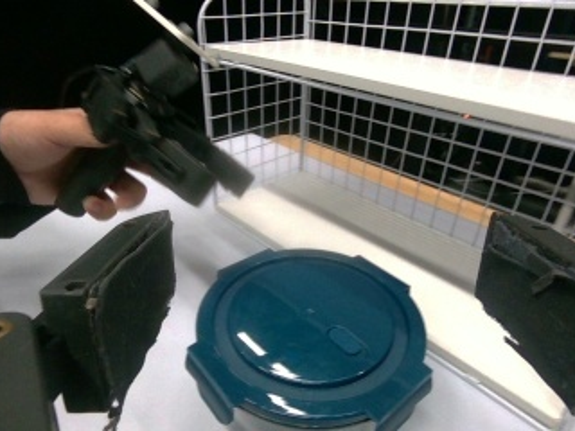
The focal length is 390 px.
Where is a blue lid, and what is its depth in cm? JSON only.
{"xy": [308, 354], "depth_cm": 22.7}
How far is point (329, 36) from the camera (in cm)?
48.7
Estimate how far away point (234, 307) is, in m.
0.26
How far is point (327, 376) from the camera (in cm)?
21.4
